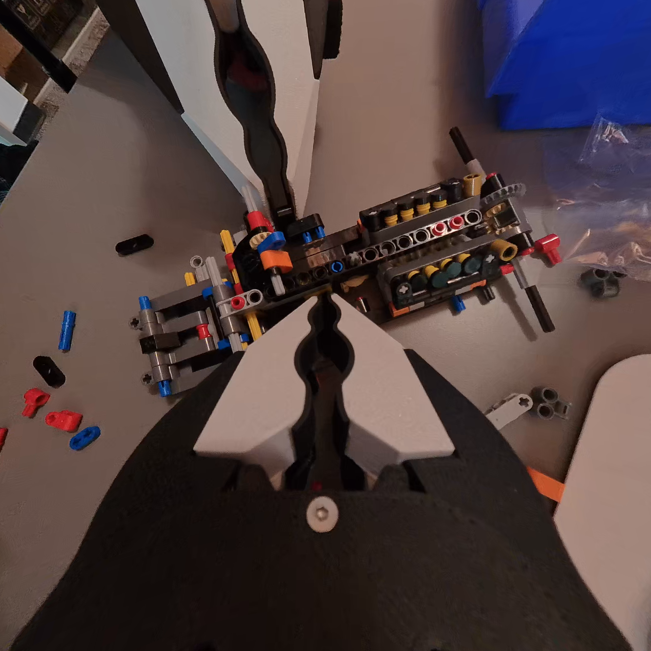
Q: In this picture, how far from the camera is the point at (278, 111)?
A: That's 12.6 cm.
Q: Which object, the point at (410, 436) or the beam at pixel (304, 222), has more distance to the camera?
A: The beam at pixel (304, 222) sits farther back.
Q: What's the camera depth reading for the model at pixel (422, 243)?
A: Depth: 12.3 cm.
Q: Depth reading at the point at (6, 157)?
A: Estimated at 30.6 cm.
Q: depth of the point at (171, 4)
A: It's about 10.5 cm away.
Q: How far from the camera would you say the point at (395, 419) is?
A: Roughly 7.2 cm from the viewpoint.
